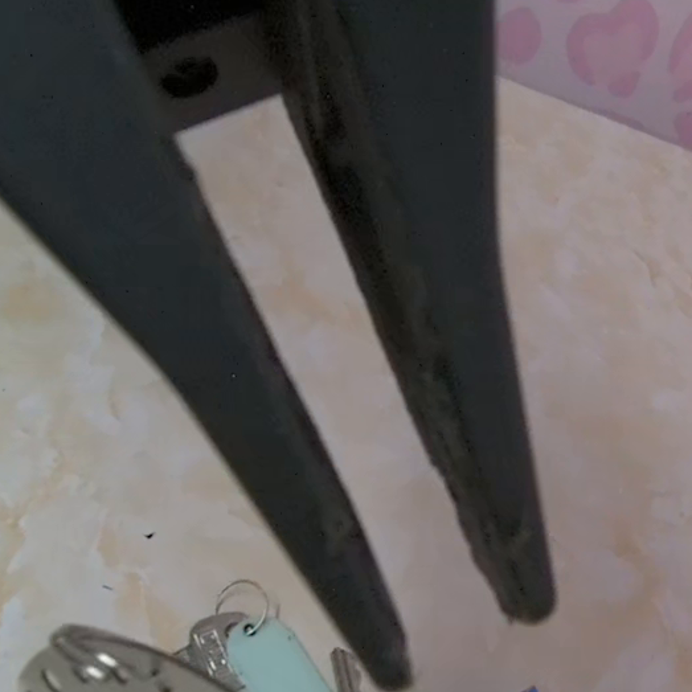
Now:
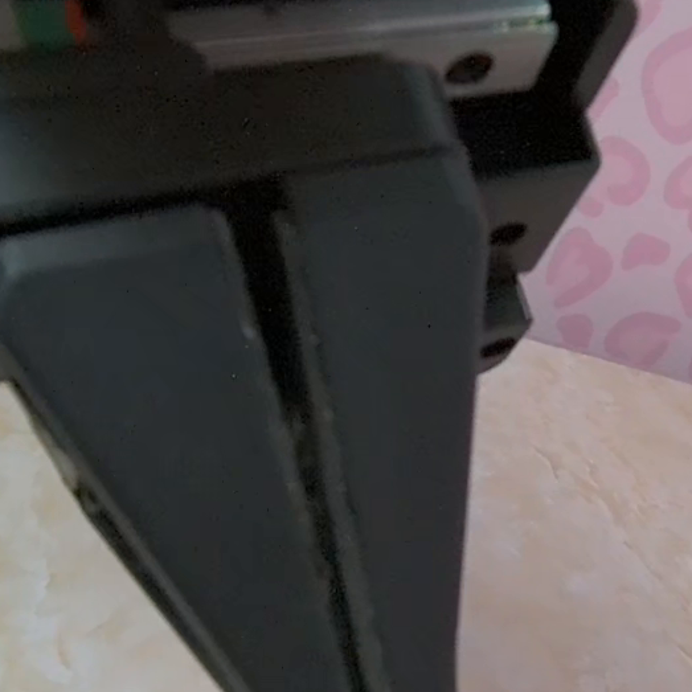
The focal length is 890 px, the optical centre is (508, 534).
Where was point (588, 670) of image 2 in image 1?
[664, 491]
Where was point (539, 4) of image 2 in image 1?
moved
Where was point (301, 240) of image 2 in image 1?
moved
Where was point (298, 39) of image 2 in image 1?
moved
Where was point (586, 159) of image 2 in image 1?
moved
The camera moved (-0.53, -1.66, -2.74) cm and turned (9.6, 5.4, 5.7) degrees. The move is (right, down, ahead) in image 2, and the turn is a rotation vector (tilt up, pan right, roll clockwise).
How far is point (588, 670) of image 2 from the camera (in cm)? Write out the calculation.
Match in image 1: (664, 491)
Lens distortion: small, but non-square pixels can throw off triangulation
Depth by eye ≈ 43.4 cm
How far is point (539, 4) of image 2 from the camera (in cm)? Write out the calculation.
Match in image 1: it moved, so can't triangulate
Depth by eye ≈ 10.0 cm
